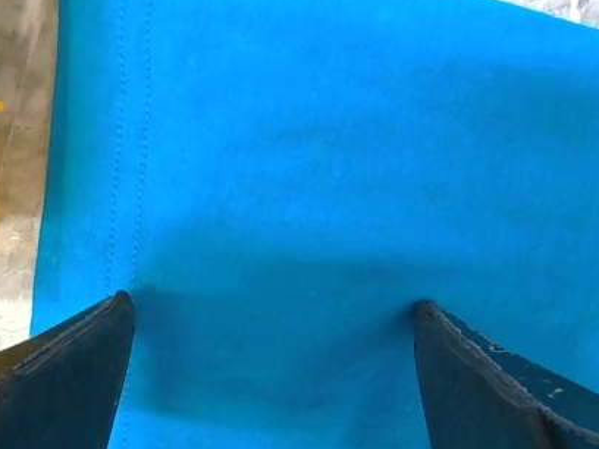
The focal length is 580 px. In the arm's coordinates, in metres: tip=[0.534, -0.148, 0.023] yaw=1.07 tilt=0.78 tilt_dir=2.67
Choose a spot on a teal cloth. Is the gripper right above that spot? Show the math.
Teal cloth: at (307, 144)
Where the gripper would land: (273, 308)
Offset right in the picture ≈ 0.009 m
Offset up in the picture ≈ 0.044 m
Picture right, in the arm's axes = (cos(yaw), sin(yaw)) = (cos(1.07), sin(1.07)) = (0.480, 0.877)
Picture up, in the arm's axes = (-sin(yaw), cos(yaw)) = (-0.877, 0.480)
Move = offset right · picture right + offset up · picture up = 0.009 · (0.480, 0.877) + 0.044 · (-0.877, 0.480) = (-0.034, 0.029) m
New position = tip + move = (0.534, -0.148) + (-0.034, 0.029) = (0.500, -0.119) m
Length of the move = √((-0.034)² + 0.029²) = 0.045 m
Lined up (within 0.02 m)? 0.045 ≥ 0.02, so no
